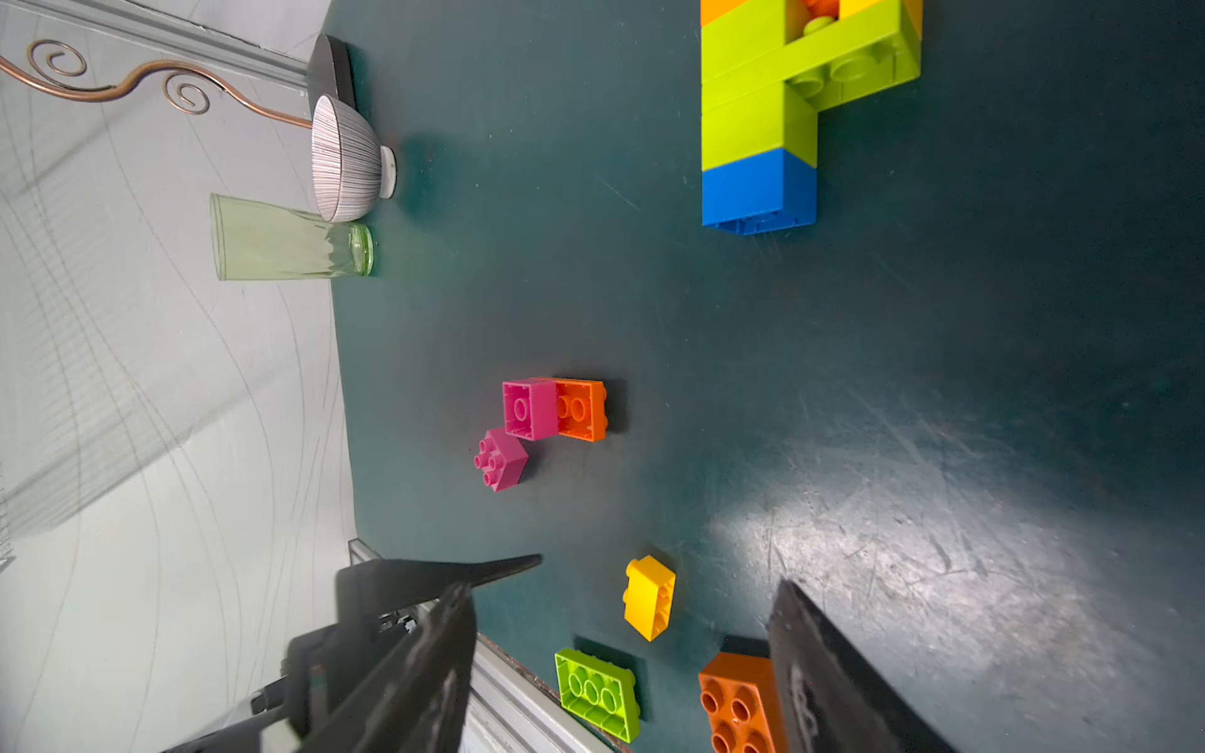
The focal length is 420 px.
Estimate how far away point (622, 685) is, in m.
0.243
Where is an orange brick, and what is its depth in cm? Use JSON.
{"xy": [738, 688], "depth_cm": 18.1}
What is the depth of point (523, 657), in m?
0.340
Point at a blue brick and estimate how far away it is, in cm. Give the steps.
Location: (759, 192)
Edge pixels: (703, 202), (817, 183)
Size in the image = sqrt((817 - 703)**2 + (202 - 183)**2) = 116 px
Physical size ~ 4.1 cm
Distance = focal length * physical size / size in the image = 420 * 4.1 / 116 = 14.8 cm
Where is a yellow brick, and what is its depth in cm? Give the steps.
Location: (763, 121)
Edge pixels: (702, 128), (817, 124)
Size in the image = sqrt((817 - 702)**2 + (128 - 124)**2) = 115 px
Physical size ~ 4.2 cm
Distance = focal length * physical size / size in the image = 420 * 4.2 / 115 = 15.3 cm
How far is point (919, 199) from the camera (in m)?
0.142
